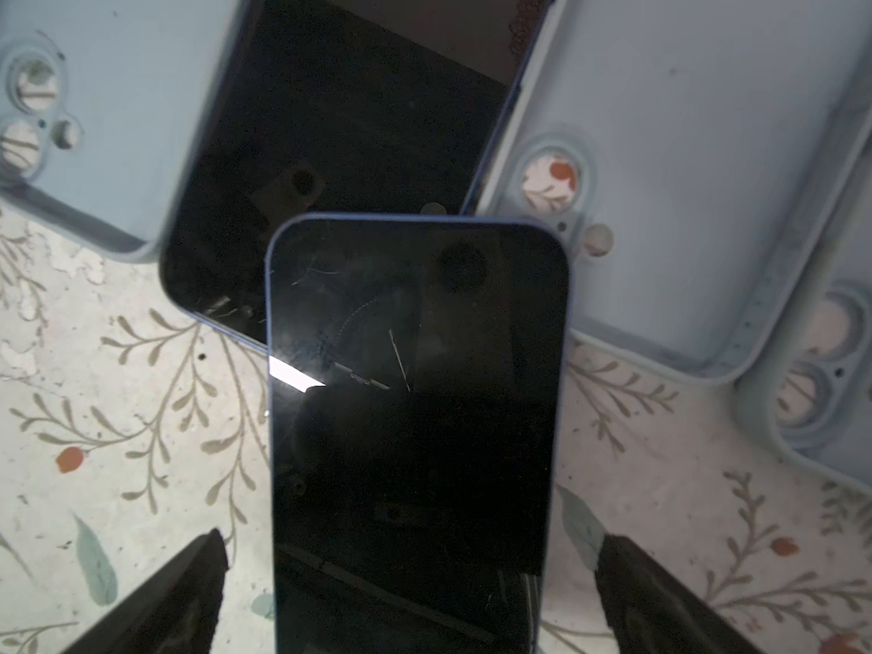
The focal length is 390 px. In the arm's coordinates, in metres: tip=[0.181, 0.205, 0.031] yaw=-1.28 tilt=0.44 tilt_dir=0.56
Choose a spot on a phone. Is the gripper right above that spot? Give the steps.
Phone: at (416, 309)
Going straight down, the gripper lands at: (416, 561)
Error right in the image ~ 0.000 m
Error up in the image ~ 0.057 m
Image right, in the arm's axes = (cos(yaw), sin(yaw)) = (cos(-1.28), sin(-1.28)) = (0.287, -0.958)
Image up, in the arm's axes = (-sin(yaw), cos(yaw)) = (0.958, 0.287)
Move = error right * image right + error up * image up = 0.000 * (0.287, -0.958) + 0.057 * (0.958, 0.287) = (0.055, 0.016) m
Goal = tip + move = (0.181, 0.205) + (0.055, 0.016) = (0.236, 0.221) m
Length of the move = sqrt(0.055**2 + 0.016**2) = 0.057 m
Lined up (within 0.02 m)? 0.057 >= 0.02, so no
